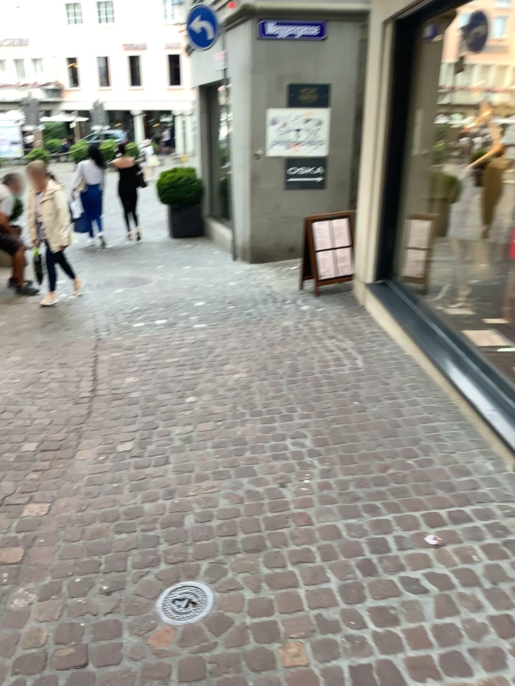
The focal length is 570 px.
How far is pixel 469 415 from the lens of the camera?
3.26 m

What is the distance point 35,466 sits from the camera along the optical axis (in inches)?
115

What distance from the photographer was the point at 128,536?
93.2 inches

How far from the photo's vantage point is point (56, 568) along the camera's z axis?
2193 mm

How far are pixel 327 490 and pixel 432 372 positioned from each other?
1555 mm

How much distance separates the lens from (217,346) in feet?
15.4

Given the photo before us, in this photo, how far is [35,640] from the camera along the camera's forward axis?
1860 mm

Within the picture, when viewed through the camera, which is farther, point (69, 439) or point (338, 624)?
point (69, 439)

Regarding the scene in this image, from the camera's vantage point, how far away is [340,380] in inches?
153

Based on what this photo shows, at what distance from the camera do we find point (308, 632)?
1860 millimetres

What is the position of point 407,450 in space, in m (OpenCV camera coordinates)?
(0.78, 0.59, 2.95)

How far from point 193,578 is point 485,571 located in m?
1.08

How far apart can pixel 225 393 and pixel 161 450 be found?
2.59 feet

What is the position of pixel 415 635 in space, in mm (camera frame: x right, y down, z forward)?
(512, 964, 1837)

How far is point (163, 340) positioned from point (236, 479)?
7.56 ft

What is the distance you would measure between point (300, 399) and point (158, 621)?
1.88m

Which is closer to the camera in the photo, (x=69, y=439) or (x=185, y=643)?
(x=185, y=643)

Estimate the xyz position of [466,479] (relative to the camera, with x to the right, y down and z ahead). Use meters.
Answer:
(0.99, 0.68, 2.68)

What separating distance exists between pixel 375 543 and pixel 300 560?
12.3 inches

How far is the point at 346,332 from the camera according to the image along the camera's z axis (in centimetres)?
489
